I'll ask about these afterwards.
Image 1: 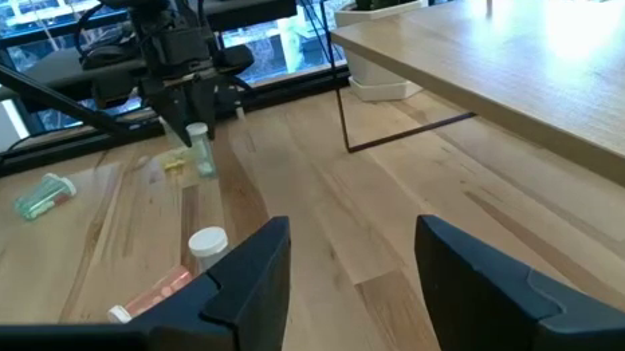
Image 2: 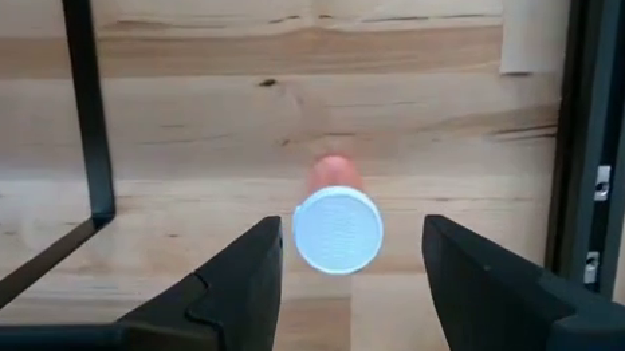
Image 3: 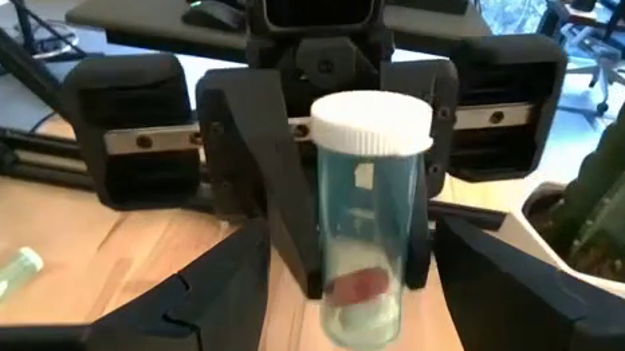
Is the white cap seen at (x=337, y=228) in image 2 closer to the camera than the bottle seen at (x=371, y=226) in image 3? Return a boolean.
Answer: False
